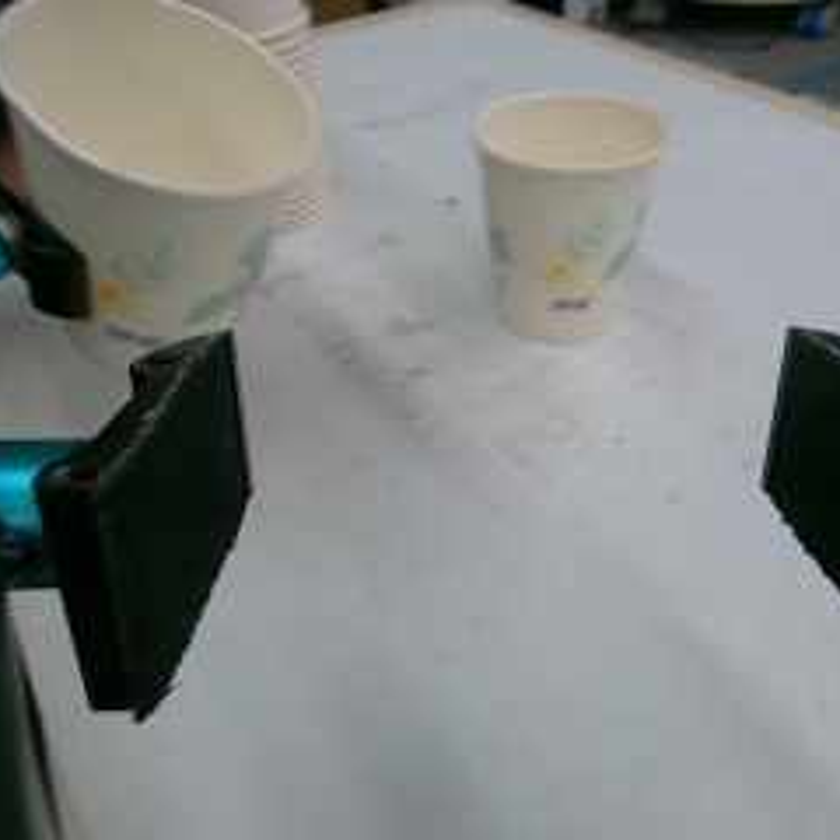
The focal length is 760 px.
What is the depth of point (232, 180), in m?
0.204
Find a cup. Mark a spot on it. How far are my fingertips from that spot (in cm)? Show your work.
Where the fingertips would meet: at (507, 477), depth ≈ 11.2 cm
Cup: at (568, 145), depth ≈ 31.0 cm
Ahead = object depth - fingertip depth = 31.0 - 11.2 = 19.8 cm
Right of the fingertips ≈ 4.1 cm
Down from the fingertips ≈ -12.1 cm
Distance = √(ahead² + right² + down²) = √(19.8² + 4.1² + (-12.1)²) = 23.6 cm
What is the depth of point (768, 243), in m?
0.370
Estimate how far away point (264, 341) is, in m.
0.322
